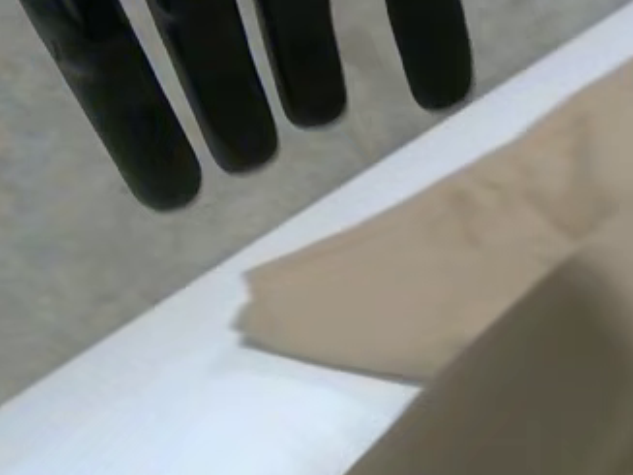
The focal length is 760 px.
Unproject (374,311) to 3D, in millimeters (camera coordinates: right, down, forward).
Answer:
(34, 43, 440)

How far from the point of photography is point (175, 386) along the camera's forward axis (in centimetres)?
49.5

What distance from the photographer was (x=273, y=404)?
39.9cm

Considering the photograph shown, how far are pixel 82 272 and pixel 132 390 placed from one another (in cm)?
18.2

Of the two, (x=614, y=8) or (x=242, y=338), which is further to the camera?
(x=614, y=8)

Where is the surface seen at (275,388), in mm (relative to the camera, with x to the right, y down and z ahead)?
(-21, 82, 414)

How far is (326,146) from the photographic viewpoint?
2.348 feet

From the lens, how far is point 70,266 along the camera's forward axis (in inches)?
26.58

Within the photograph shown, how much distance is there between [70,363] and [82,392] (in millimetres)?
93

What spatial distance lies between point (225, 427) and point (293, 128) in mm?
361

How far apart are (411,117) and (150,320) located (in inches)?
12.03

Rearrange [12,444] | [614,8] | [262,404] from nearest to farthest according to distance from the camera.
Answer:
[262,404] < [12,444] < [614,8]

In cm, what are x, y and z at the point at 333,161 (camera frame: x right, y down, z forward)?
(1.8, -7.0, 72.0)

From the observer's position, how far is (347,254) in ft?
1.746

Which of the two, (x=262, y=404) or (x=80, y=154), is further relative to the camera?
(x=80, y=154)

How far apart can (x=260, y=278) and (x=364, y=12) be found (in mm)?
282

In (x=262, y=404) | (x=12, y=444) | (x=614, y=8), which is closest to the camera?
(x=262, y=404)

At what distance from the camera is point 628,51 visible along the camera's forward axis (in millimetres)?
627

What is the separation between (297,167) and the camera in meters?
0.712

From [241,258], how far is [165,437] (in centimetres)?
26.5

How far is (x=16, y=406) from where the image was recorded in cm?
65.0

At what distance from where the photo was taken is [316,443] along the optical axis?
13.53 inches
